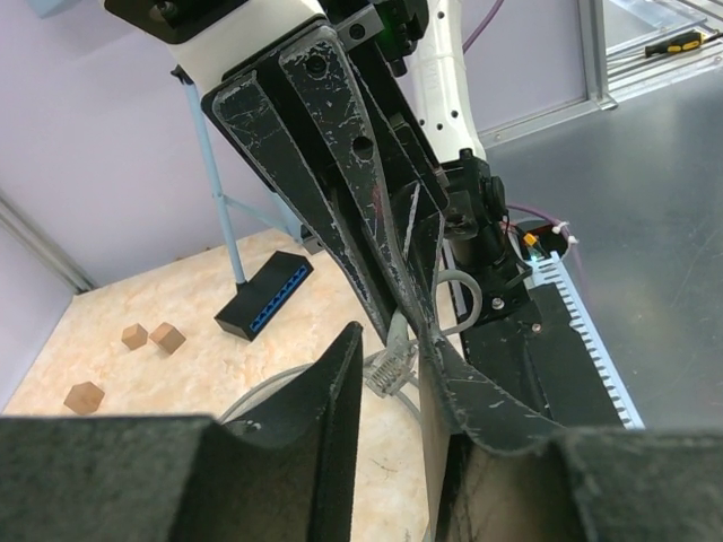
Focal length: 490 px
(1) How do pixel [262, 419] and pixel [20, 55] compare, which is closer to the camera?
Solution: pixel [262, 419]
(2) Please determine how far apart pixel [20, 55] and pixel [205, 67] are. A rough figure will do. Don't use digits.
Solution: seven hundred forty-seven millimetres
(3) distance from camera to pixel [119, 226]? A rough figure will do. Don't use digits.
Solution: nine hundred forty-seven millimetres
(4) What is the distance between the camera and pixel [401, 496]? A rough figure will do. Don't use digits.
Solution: four hundred thirty-one millimetres
